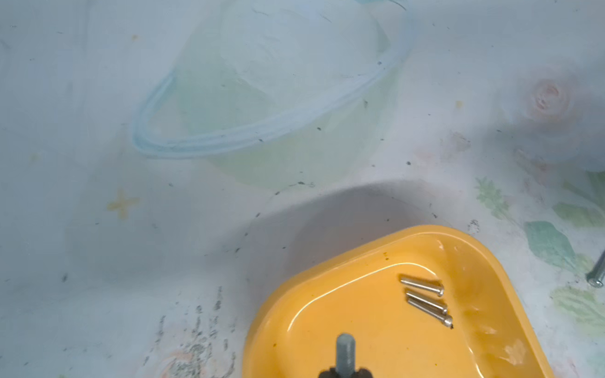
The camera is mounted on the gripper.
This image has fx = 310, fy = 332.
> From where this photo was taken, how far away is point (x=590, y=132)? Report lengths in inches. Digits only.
9.9
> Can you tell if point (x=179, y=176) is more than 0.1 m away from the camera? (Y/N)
Y
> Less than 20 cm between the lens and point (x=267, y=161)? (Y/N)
N
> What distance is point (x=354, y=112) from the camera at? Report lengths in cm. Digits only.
27.0
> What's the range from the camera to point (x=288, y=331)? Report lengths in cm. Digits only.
23.3
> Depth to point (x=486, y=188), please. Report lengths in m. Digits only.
0.248
